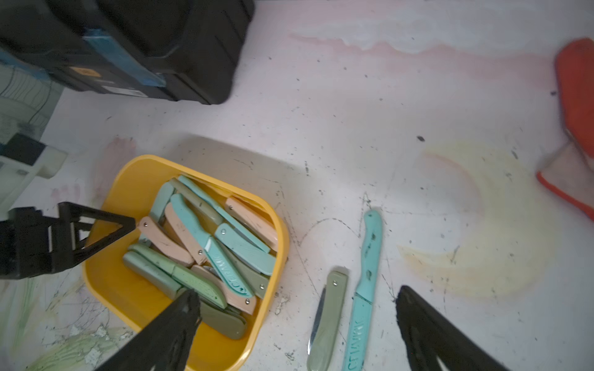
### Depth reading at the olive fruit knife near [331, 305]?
22.2 centimeters from the camera.

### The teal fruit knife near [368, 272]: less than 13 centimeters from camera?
no

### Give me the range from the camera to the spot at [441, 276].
The depth is 21.0 centimeters.

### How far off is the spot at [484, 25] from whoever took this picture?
25.3 centimeters, roughly.

